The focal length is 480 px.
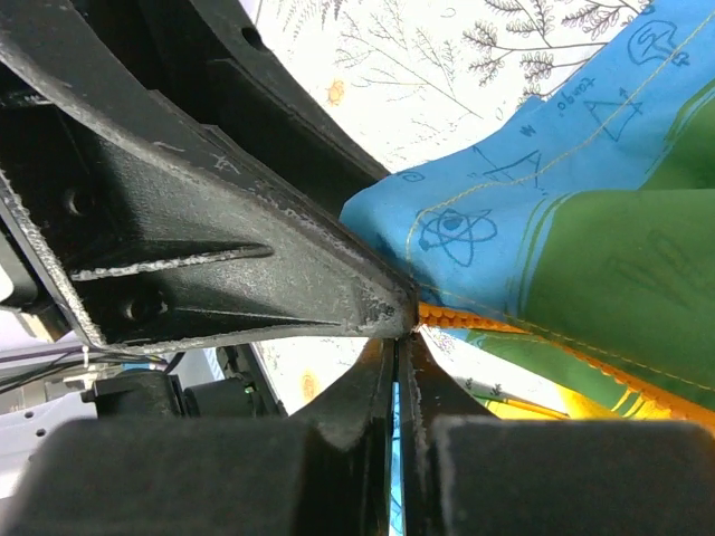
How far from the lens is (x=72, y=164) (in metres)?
0.12

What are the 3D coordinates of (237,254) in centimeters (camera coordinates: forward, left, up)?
(11.3, 2.7, 0.3)

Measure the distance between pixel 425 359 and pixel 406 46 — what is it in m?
0.24

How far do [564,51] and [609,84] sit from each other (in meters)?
0.06

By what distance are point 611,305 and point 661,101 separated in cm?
8.7

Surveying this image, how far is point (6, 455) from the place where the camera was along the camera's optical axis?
0.36 metres

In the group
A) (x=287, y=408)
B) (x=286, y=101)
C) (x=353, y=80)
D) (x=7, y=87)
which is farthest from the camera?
(x=287, y=408)

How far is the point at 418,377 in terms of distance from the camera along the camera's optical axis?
3.85 inches

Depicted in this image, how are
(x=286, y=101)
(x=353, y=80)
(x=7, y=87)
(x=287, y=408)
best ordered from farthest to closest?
(x=287, y=408), (x=353, y=80), (x=286, y=101), (x=7, y=87)

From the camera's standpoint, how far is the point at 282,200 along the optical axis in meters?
0.11

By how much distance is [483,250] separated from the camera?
106mm

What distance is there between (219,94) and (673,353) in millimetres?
128

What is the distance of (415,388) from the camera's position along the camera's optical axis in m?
0.09

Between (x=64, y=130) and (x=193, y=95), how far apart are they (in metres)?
0.04

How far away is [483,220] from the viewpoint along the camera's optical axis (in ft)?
0.35

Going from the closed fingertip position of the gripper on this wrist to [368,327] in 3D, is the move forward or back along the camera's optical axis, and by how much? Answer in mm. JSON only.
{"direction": "back", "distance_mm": 34}

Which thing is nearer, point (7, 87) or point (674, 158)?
point (7, 87)

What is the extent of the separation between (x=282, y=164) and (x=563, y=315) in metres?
0.08

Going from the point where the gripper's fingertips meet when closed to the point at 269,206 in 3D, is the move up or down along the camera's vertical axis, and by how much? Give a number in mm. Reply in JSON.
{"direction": "up", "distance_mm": 33}

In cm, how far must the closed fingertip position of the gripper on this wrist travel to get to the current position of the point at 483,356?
12.1

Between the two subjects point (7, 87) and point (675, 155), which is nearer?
point (7, 87)

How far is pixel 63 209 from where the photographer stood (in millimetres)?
116

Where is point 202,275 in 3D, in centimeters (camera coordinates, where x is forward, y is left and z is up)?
(12.4, 3.8, -0.2)

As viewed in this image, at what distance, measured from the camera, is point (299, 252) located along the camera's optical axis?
0.11m

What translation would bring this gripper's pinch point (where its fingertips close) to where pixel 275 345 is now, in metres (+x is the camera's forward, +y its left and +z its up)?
(0.319, 0.090, -0.054)

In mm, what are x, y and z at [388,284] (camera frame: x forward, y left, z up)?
(107, -7, -4)
